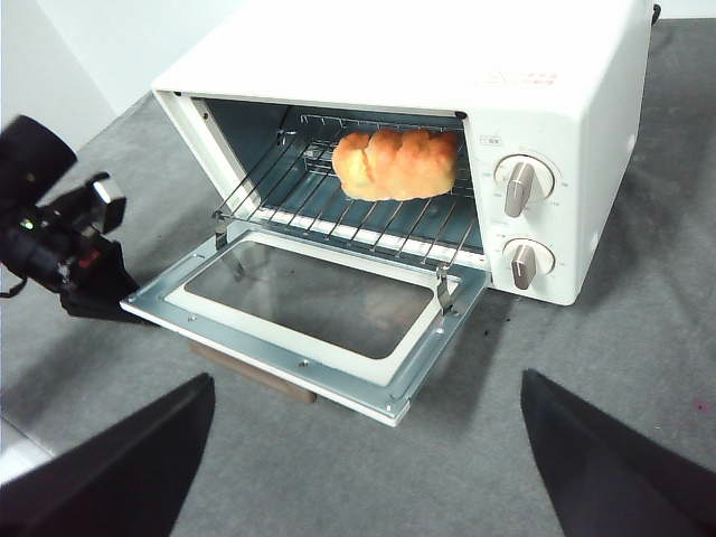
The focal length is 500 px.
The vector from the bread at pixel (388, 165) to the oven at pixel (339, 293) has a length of 14.9 cm.
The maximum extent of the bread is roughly 10.2 cm.
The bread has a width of 5.8 cm.
